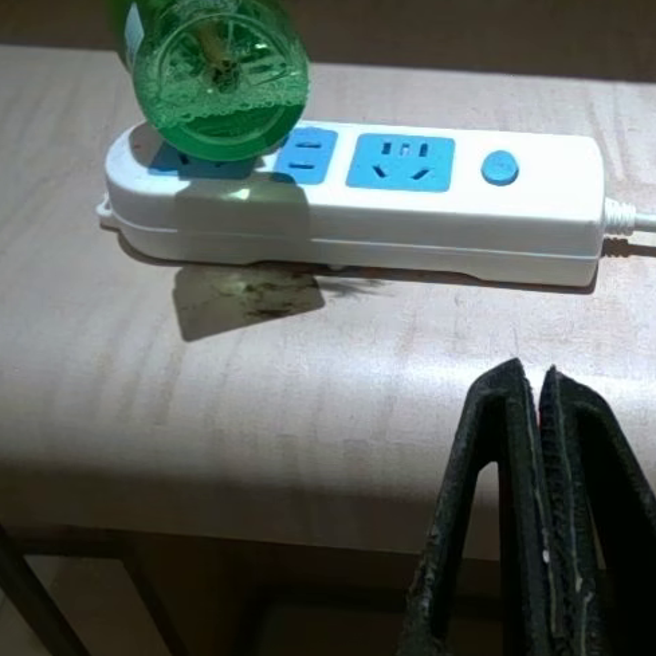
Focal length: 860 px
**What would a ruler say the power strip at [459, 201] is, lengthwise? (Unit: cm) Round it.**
17

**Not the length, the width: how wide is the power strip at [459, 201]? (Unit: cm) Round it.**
5

